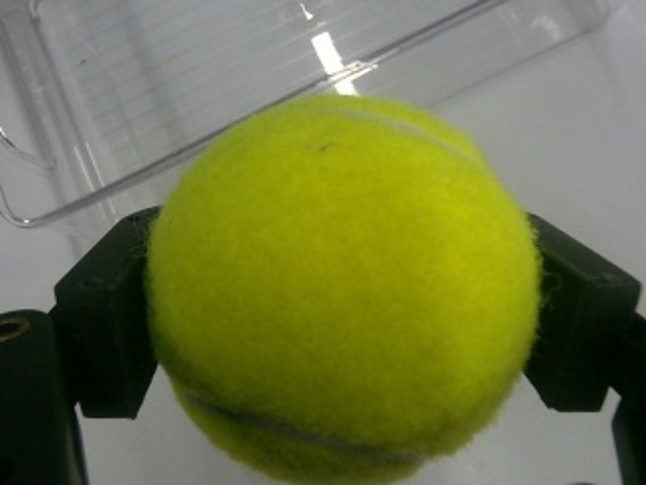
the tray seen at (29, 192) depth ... 0.205 m
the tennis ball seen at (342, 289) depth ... 0.061 m
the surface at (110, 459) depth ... 0.187 m
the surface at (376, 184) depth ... 0.064 m
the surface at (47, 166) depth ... 0.207 m
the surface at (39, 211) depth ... 0.204 m
